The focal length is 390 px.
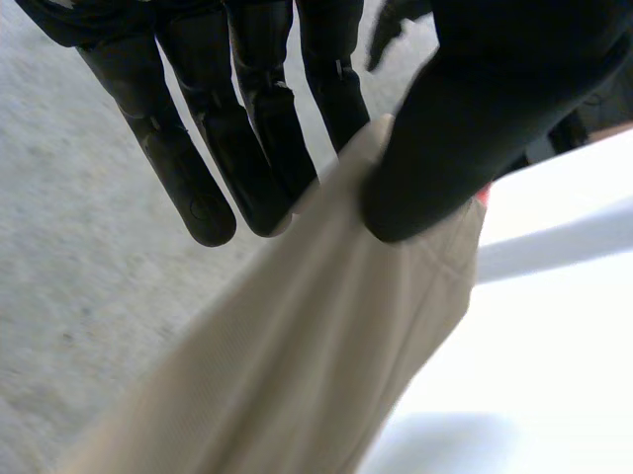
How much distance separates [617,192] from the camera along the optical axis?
393 mm

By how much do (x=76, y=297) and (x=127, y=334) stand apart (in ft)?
0.29

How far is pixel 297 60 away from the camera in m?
1.05

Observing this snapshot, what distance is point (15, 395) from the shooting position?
1.551 feet

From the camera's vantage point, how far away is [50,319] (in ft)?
1.70

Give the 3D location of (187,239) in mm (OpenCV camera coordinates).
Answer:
(-231, -2, 689)

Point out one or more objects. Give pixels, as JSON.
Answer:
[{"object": "cloth", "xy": [326, 365]}]

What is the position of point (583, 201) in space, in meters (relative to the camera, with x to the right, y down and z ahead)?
(0.287, -0.042, 0.415)

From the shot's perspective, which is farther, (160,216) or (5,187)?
(160,216)

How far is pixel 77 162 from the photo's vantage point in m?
0.59

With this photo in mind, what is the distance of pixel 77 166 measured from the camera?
1.943ft

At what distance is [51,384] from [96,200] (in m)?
0.27

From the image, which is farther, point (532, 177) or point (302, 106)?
point (302, 106)

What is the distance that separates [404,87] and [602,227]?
1.25 m

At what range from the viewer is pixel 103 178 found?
2.015 ft

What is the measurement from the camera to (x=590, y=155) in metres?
0.53

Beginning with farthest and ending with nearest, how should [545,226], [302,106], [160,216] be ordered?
[302,106] → [160,216] → [545,226]

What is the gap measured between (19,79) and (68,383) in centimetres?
44.6
